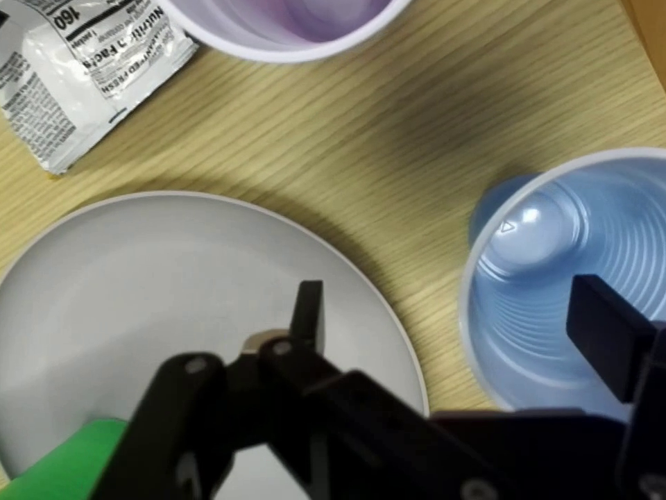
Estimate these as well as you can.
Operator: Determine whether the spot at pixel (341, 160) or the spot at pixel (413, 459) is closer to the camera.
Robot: the spot at pixel (413, 459)
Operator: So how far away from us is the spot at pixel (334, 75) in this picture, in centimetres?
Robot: approximately 25.1 centimetres
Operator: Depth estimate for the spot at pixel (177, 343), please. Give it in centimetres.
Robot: approximately 29.4 centimetres
